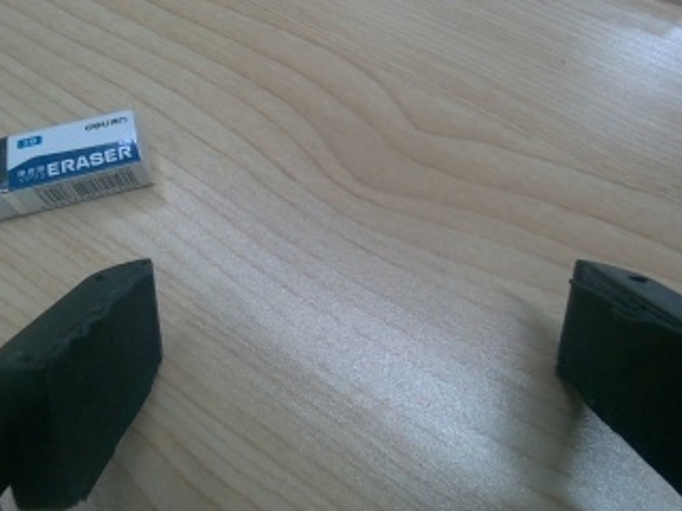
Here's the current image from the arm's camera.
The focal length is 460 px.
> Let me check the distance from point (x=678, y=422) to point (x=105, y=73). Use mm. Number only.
160
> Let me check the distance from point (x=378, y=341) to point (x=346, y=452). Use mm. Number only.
24
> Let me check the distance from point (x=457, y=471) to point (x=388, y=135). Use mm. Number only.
86
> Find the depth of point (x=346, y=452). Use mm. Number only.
92
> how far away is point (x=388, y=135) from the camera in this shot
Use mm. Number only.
131
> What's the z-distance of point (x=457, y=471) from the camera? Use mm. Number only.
92
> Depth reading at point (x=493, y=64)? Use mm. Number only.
145
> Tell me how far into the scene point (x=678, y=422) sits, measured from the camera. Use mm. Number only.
65
